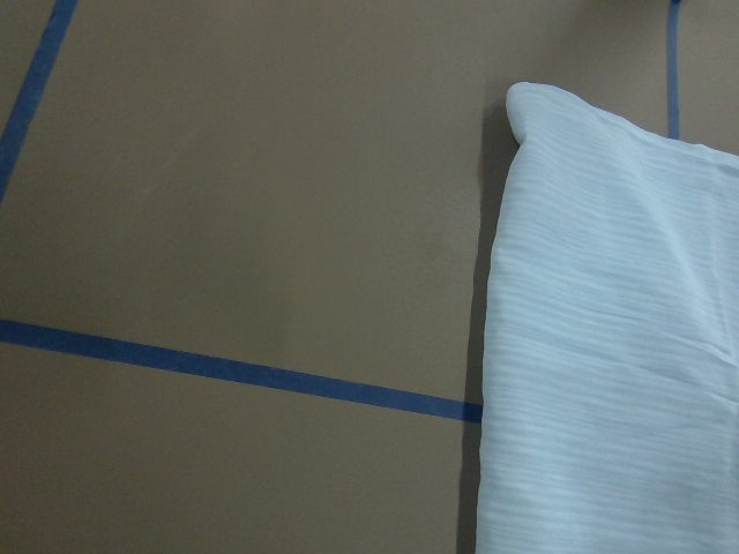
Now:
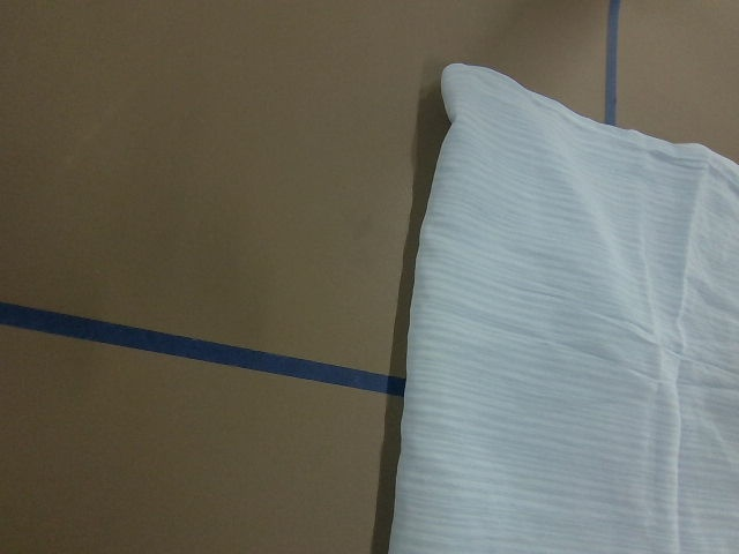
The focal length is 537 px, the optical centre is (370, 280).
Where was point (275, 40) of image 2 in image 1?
[342, 65]
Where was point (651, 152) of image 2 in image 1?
[719, 166]
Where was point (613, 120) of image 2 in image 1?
[677, 132]
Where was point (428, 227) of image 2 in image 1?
[500, 250]
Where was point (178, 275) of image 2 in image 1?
[257, 303]
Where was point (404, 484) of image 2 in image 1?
[487, 515]
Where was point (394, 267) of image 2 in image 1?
[466, 290]
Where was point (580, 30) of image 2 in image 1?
[641, 43]
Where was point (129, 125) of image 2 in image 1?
[206, 154]
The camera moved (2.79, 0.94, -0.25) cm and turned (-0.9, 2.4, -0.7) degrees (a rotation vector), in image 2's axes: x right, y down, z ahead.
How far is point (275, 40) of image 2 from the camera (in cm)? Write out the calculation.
Same point in image 1: (342, 65)
Lens distortion: small
Without the rotation = (342, 65) rotated by (0.9, -2.4, 0.7) degrees = (322, 54)
Disparity in x = 322 - 275 = 47 px
Pixels from centre = 322 - 370 = -48 px
Depth = (focal length · move right - pixels from centre · move ahead) / disparity = (537 · 2.79 - (-48) · (-0.25)) / 47 = (1498.23 - 12) / 47 = 1486.23 / 47 = 31.6 cm
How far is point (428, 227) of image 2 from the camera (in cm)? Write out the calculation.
Same point in image 1: (500, 250)
Lens distortion: small
Without the rotation = (500, 250) rotated by (0.9, -2.4, 0.7) degrees = (477, 243)
Disparity in x = 477 - 428 = 49 px
Pixels from centre = 477 - 370 = 107 px
Depth = (focal length · move right - pixels from centre · move ahead) / disparity = (537 · 2.79 - 107 · (-0.25)) / 49 = (1498.23 - (-26.75)) / 49 = 1524.98 / 49 = 31.1 cm
